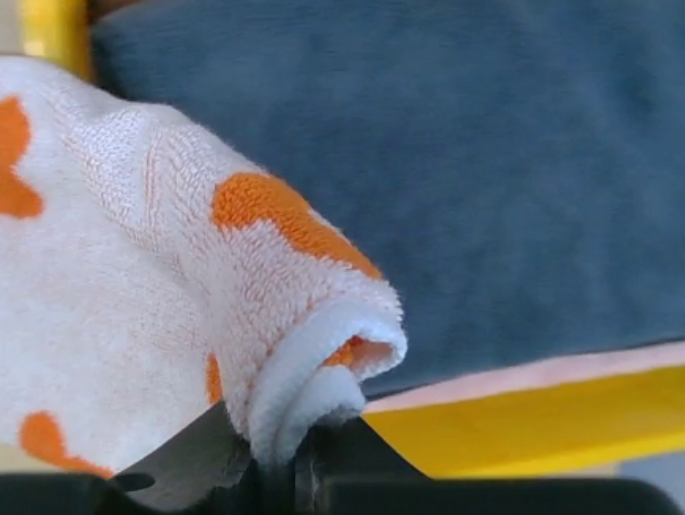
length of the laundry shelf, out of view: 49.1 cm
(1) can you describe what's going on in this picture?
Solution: a dark gripper is pinching the edge of a white terry cloth with orange patches. behind it there's a large blue cloth, with a strip of pale pink and a yellow edge below it. another bit of yellow shows in the top left corner.
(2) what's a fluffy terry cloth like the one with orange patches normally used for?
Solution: drying or wiping things
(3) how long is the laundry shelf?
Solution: the laundry shelf is 49.1 cm long.
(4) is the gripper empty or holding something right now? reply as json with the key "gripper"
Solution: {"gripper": "holding something"}
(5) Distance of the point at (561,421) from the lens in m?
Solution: 0.326
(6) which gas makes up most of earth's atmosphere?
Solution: nitrogen
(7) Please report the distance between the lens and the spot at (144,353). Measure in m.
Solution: 0.161
